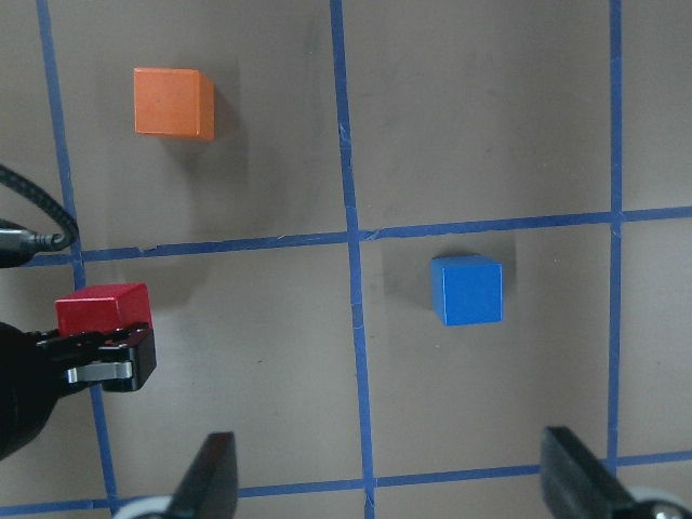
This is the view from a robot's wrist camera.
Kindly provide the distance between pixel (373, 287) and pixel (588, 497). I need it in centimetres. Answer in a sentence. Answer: The vector from pixel (373, 287) to pixel (588, 497) has a length of 34.2 cm.
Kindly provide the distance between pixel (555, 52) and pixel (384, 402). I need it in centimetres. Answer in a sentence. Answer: The vector from pixel (555, 52) to pixel (384, 402) has a length of 34.8 cm.
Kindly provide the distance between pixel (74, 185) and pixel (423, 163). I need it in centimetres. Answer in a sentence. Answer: The vector from pixel (74, 185) to pixel (423, 163) has a length of 30.5 cm.
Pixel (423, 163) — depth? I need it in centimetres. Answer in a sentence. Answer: Along the camera's viewing axis, pixel (423, 163) is 44.0 cm out.
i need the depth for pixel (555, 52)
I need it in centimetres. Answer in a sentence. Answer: From the viewpoint of this photo, pixel (555, 52) is 42.9 cm away.
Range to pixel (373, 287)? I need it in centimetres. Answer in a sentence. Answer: Relative to the camera, pixel (373, 287) sits at a depth of 45.4 cm.
